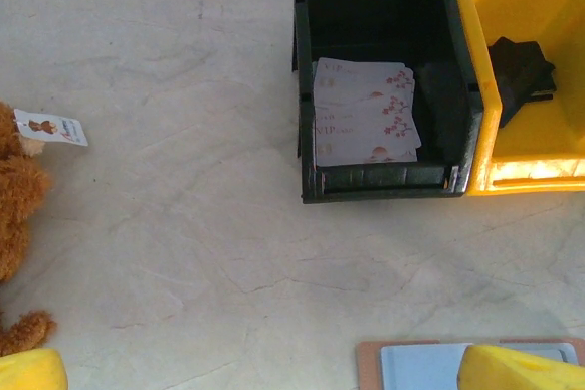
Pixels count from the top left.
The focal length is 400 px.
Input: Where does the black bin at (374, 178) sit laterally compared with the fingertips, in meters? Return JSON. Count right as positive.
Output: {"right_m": 0.08}
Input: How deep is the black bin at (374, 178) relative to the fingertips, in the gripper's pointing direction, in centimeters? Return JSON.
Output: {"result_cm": 20}
